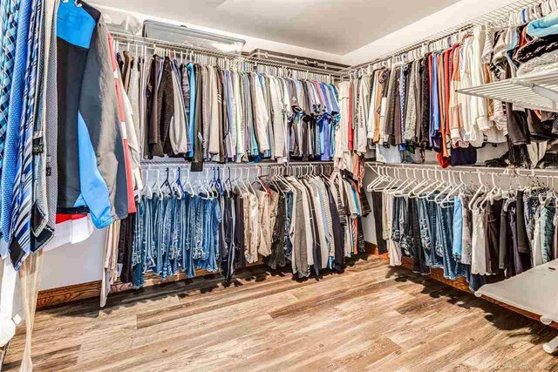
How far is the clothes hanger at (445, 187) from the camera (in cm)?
240.0
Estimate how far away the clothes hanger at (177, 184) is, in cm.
264.5
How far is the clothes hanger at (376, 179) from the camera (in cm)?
310.2
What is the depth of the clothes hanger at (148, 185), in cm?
254.2
